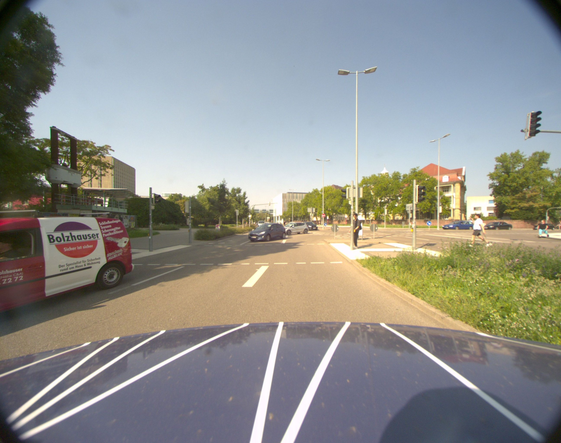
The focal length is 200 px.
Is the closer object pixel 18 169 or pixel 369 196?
pixel 18 169

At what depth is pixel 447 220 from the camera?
5849 cm

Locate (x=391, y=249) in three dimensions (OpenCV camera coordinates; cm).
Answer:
(608, 140, 1091)

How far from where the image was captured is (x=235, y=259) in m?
9.08

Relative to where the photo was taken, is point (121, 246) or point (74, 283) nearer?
point (74, 283)

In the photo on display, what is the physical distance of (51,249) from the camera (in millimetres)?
3776

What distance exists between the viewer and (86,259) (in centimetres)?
432

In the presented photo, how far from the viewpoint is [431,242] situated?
13700 mm

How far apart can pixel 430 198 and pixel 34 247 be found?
76848mm

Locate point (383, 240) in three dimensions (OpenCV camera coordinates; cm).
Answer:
(755, 122, 1461)

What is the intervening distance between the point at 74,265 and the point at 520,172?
3486 inches

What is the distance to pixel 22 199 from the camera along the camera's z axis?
12.2m

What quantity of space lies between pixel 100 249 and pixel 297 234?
68.6 ft

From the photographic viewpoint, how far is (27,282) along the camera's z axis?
135 inches

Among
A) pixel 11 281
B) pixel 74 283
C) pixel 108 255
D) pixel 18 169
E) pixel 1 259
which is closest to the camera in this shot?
pixel 11 281

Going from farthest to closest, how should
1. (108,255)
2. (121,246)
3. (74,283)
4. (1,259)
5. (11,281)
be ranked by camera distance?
1. (121,246)
2. (108,255)
3. (74,283)
4. (1,259)
5. (11,281)

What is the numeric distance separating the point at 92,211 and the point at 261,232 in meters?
14.8

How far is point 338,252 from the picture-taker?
10.2m

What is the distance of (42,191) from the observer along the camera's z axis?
13.7 metres

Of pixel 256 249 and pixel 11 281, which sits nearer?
pixel 11 281

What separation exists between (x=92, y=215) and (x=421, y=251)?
24.1 m

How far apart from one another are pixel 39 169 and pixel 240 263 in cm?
1288

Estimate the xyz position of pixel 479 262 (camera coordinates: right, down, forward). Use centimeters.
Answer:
(519, 101, 517)
